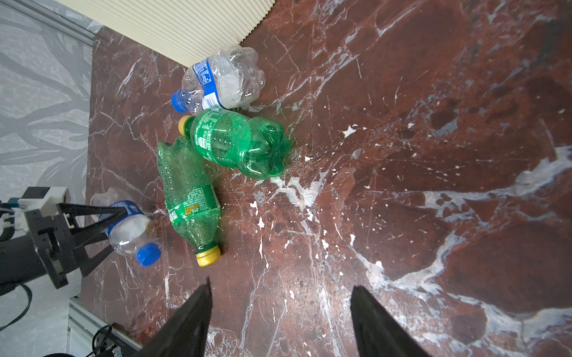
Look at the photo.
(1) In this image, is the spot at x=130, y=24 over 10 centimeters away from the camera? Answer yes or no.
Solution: Yes
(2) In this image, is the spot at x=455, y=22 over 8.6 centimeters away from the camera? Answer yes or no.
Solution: Yes
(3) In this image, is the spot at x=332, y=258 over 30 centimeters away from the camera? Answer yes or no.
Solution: No
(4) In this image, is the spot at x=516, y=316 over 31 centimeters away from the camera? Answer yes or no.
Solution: No
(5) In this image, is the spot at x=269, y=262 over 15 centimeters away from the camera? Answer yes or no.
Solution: Yes
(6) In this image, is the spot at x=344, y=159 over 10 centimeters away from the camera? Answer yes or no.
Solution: Yes
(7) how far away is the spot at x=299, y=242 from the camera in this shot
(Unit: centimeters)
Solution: 22.2 centimeters
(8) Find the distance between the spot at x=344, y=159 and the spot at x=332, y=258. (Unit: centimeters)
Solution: 9.5 centimeters
